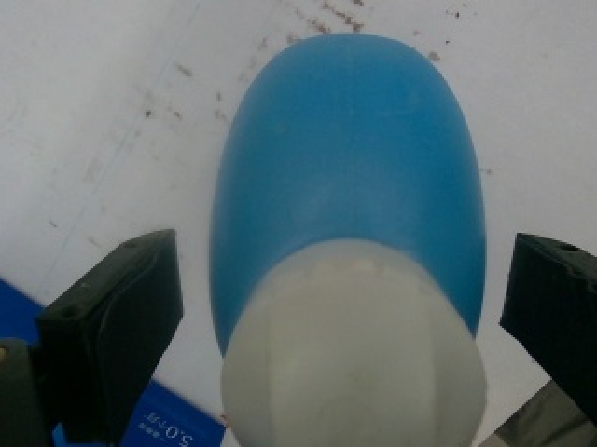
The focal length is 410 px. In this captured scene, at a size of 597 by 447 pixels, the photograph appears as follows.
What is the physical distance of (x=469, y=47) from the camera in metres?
0.209

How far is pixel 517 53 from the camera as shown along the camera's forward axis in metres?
0.208

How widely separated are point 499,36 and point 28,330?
12.30 inches

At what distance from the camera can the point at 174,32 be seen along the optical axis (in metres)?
0.217

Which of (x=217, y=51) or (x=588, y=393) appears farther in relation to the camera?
(x=217, y=51)

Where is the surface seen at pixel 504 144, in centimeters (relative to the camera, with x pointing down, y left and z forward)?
(-4.3, -11.3, 22.0)

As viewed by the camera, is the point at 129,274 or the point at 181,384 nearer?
the point at 129,274

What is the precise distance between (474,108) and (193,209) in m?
0.168

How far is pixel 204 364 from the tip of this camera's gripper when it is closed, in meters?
0.190

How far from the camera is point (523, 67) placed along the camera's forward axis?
0.210 metres

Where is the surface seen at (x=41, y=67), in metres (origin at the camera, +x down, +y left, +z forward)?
(-0.088, 0.144, 0.227)

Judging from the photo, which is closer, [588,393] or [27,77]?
[588,393]

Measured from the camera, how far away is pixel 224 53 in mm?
218

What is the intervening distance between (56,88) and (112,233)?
0.290ft

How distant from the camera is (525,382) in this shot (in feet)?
0.836

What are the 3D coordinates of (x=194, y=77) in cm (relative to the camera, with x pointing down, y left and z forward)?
(-8.0, 5.7, 22.2)

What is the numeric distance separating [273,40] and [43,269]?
0.659 ft

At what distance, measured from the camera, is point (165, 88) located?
0.225m

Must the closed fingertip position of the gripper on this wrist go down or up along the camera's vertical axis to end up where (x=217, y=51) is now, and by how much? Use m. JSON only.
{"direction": "up", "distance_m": 0.101}

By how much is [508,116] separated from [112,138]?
0.725 feet

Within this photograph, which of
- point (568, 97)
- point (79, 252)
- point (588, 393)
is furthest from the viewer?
point (79, 252)

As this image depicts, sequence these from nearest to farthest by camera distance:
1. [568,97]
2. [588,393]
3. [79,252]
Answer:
[588,393] < [568,97] < [79,252]

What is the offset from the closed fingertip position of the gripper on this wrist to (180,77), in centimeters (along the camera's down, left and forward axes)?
(-8.8, 7.5, 10.9)

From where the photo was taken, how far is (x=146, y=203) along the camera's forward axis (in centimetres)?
24.2

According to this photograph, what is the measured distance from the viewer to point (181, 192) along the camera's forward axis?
23.9cm

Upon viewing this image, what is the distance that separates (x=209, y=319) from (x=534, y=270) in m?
0.209

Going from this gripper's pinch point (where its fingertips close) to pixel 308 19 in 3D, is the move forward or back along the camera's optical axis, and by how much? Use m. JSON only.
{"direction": "forward", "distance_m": 0.098}
